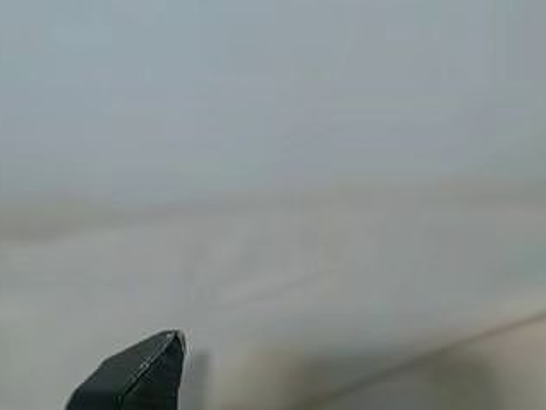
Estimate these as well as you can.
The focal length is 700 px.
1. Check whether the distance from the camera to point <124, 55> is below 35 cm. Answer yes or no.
yes
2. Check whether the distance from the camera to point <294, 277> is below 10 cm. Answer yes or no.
no
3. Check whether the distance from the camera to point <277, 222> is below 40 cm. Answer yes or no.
yes
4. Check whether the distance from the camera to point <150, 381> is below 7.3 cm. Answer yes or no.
no
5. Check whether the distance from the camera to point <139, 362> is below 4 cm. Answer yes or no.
no
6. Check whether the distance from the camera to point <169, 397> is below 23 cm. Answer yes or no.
yes
